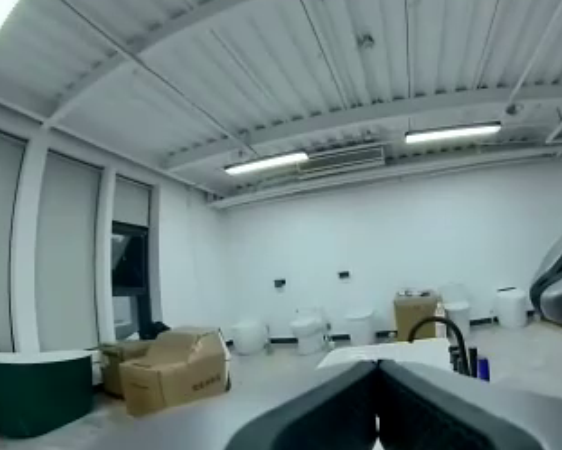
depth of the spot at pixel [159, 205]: 165.2in.
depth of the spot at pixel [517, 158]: 119.4in.
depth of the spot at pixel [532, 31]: 55.4in.
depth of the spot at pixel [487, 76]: 83.3in.
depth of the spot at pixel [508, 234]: 125.3in.
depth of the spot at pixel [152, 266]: 159.2in.
